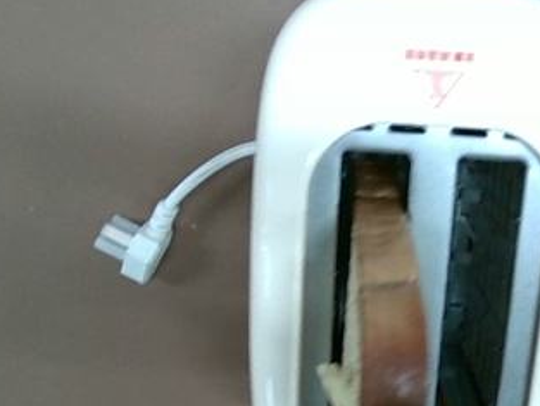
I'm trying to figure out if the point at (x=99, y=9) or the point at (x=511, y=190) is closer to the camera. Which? the point at (x=511, y=190)
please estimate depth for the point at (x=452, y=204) 9.4 inches
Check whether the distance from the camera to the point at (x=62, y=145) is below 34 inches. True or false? true
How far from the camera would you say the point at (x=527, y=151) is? 9.0 inches
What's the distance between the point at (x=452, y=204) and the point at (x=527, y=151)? 1.3 inches
